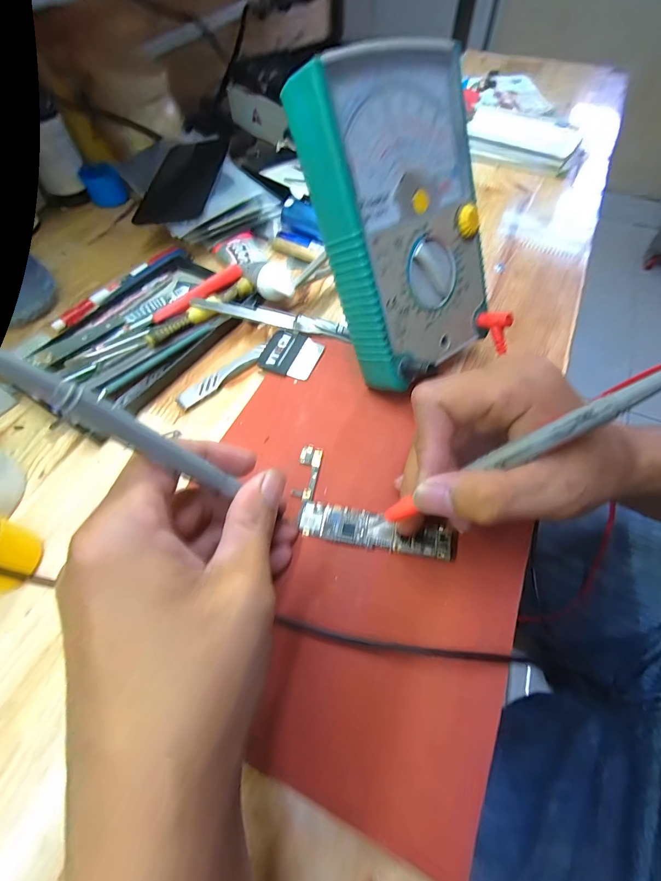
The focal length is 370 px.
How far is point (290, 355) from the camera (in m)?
0.272
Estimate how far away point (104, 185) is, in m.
0.393
